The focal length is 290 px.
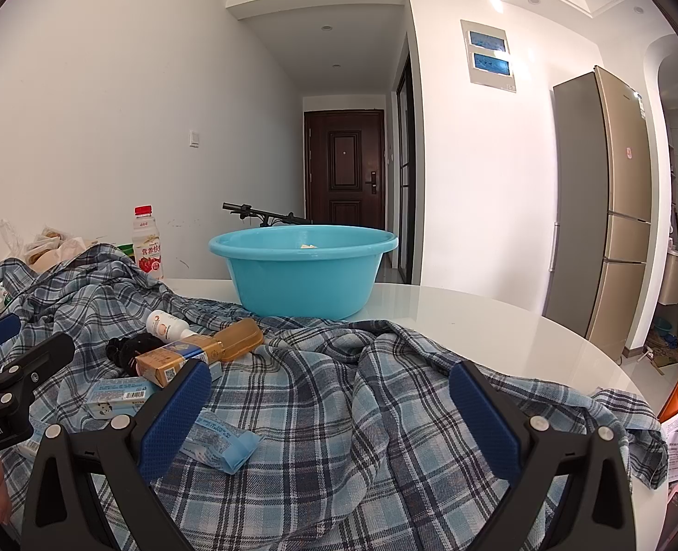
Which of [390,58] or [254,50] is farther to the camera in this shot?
[390,58]

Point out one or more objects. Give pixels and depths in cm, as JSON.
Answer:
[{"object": "tissue pack", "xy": [223, 438], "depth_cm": 16.4}, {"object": "box", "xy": [177, 357], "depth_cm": 23.1}]

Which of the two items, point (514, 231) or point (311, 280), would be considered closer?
point (311, 280)

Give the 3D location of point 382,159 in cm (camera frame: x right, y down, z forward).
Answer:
(65.0, -171.7, 393.7)

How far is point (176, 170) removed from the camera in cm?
117.9

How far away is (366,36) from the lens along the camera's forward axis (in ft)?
6.322

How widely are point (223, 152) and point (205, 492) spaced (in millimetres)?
1912

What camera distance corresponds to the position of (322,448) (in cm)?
18.9

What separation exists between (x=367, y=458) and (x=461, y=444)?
0.078 meters

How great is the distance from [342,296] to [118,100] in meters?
1.139

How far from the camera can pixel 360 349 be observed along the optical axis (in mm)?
294

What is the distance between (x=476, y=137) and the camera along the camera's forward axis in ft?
4.481

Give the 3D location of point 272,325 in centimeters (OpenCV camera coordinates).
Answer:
(-8.6, 6.6, 36.1)

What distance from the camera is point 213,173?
5.093ft

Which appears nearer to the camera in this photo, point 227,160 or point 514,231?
point 514,231

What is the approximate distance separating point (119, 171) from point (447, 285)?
1789mm

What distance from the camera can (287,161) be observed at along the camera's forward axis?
3190mm

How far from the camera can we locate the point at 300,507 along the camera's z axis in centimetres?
13.8
